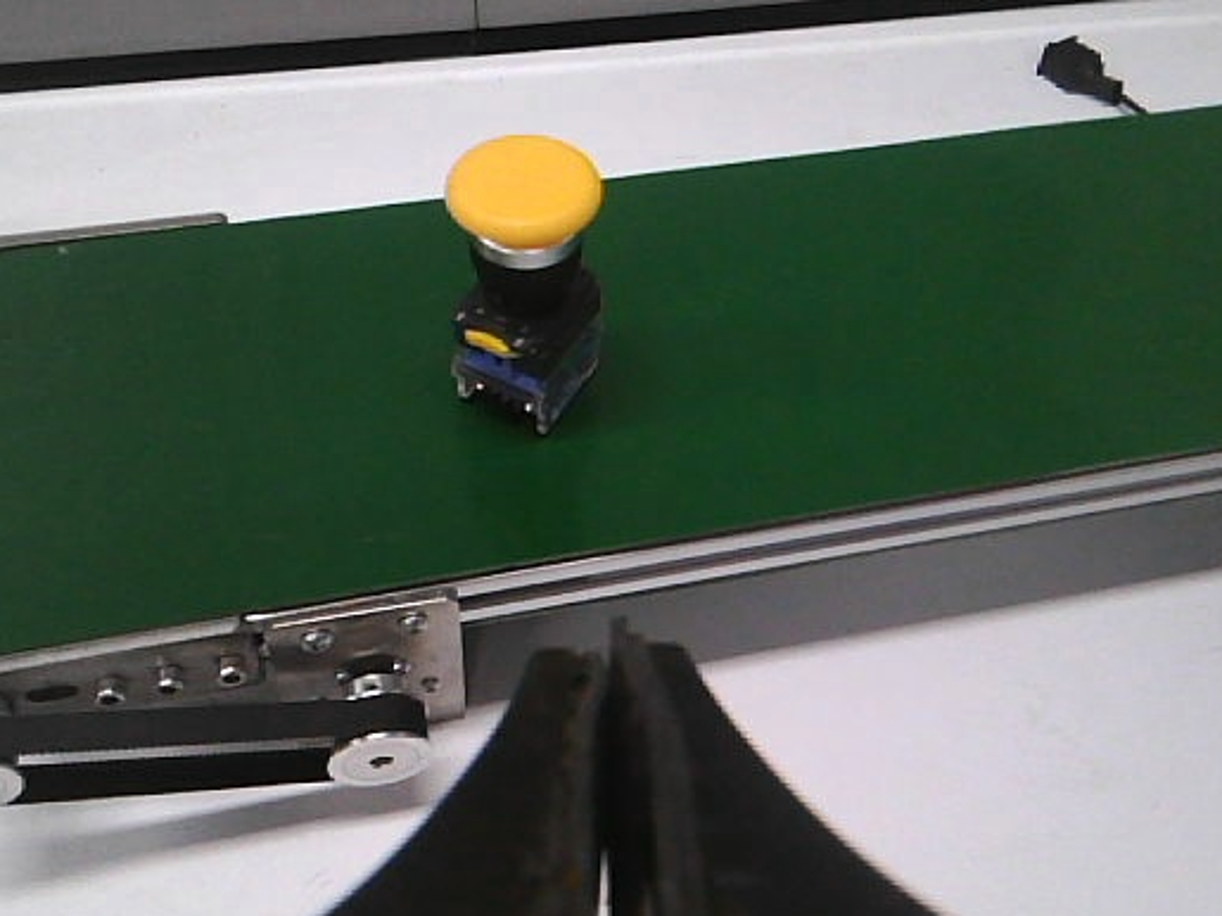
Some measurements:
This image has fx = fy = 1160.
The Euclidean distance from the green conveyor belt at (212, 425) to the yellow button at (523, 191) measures 12 centimetres.
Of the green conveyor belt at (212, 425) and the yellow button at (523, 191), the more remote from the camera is the green conveyor belt.
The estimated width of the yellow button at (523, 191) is 4 centimetres.
